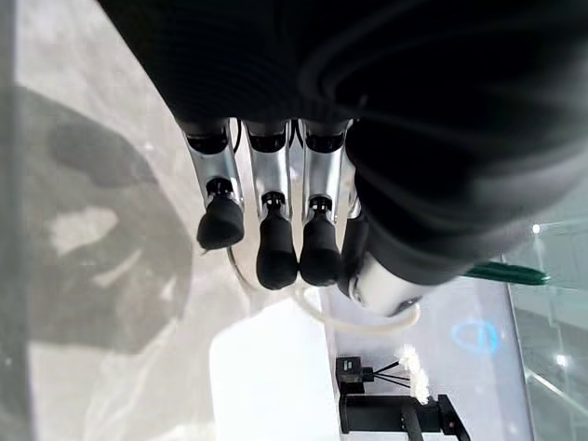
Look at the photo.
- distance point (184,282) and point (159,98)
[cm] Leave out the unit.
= 13.3
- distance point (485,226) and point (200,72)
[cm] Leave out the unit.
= 6.8
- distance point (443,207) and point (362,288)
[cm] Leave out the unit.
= 6.9
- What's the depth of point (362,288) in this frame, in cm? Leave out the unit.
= 12.1
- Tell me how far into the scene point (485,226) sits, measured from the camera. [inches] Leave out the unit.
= 2.4
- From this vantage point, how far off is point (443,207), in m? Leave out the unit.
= 0.060
